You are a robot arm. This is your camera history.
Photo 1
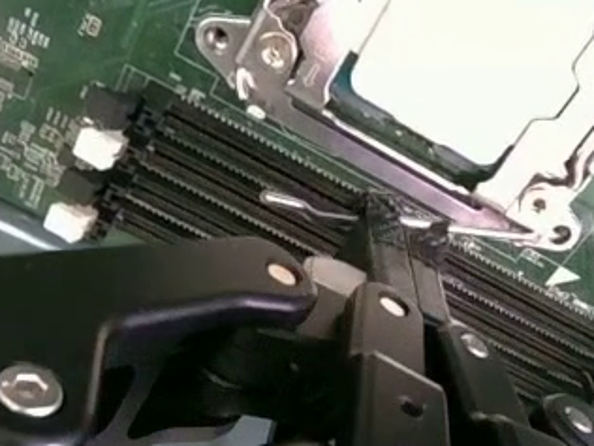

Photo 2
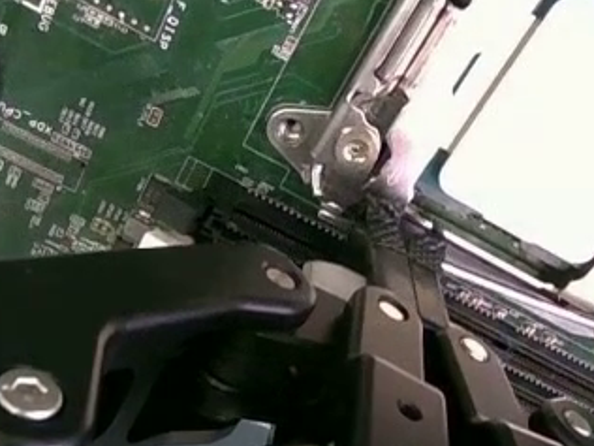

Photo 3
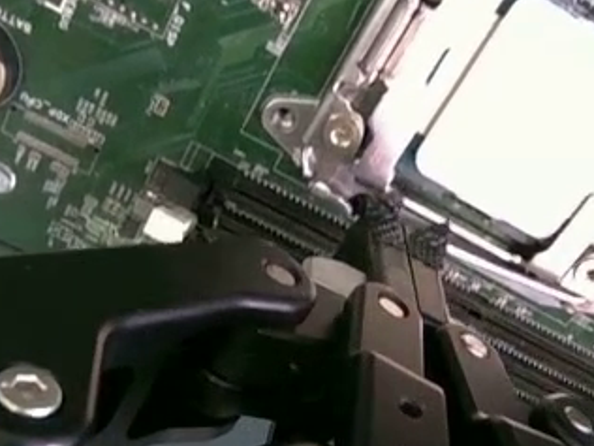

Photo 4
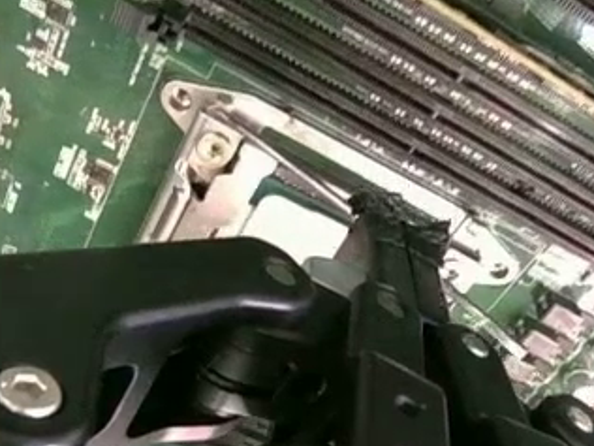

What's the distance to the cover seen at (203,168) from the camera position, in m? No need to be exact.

about 0.19 m

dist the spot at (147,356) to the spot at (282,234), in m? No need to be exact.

about 0.10 m

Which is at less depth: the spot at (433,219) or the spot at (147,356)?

the spot at (147,356)

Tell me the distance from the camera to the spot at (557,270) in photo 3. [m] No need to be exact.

about 0.18 m

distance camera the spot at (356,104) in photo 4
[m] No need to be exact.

about 0.18 m

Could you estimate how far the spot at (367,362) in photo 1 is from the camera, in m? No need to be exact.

about 0.10 m

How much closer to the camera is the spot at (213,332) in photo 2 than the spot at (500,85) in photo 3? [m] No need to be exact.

0.06 m

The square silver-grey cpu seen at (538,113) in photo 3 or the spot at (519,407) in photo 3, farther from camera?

the square silver-grey cpu seen at (538,113) in photo 3

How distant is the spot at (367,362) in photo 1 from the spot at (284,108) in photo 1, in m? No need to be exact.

about 0.09 m

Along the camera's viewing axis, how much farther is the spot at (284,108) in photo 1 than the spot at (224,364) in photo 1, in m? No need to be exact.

about 0.07 m

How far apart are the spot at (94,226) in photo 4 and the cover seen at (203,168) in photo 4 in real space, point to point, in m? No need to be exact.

about 0.04 m

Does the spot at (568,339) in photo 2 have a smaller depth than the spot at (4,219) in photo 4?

yes

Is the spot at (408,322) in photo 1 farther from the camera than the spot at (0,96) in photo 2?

no

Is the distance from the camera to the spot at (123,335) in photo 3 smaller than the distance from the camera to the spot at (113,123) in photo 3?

yes

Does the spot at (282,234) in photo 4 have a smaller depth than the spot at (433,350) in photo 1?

no

